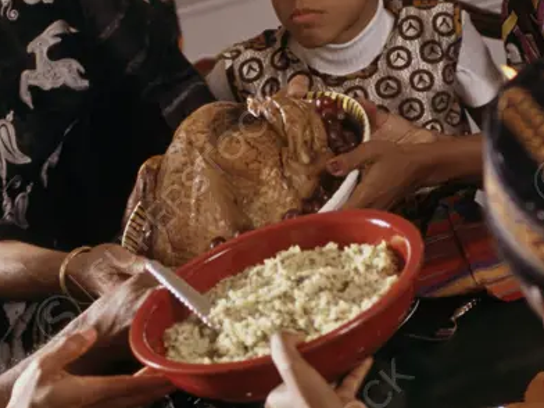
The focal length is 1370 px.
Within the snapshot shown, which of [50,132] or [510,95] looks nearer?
[510,95]

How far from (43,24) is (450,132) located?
0.82m

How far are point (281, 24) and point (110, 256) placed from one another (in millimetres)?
823

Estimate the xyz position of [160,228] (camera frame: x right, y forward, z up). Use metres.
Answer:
(-0.18, 2.21, -0.04)

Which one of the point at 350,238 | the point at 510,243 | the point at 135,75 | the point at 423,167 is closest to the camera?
the point at 510,243

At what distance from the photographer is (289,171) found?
223cm

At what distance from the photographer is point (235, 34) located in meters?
3.16

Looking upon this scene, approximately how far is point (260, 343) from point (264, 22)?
153 centimetres

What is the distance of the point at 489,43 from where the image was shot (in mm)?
3126

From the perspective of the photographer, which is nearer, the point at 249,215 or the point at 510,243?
the point at 510,243

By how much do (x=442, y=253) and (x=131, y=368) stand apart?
1.85 ft

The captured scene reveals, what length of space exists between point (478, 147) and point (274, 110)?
0.38 metres

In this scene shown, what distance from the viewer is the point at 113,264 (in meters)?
2.25

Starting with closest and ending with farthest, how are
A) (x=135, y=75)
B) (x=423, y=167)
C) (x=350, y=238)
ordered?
(x=350, y=238) → (x=423, y=167) → (x=135, y=75)

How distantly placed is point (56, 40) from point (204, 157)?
1.98 ft

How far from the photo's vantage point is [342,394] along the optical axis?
1635mm

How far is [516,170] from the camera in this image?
41.9 inches

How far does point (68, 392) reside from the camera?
77.4 inches

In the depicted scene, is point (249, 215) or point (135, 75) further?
point (135, 75)

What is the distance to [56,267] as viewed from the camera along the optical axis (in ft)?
7.77

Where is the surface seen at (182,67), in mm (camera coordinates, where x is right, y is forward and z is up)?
(-179, 2753, 274)

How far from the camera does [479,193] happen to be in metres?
2.48

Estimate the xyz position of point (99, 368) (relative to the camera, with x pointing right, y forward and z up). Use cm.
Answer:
(-28, 220, -26)
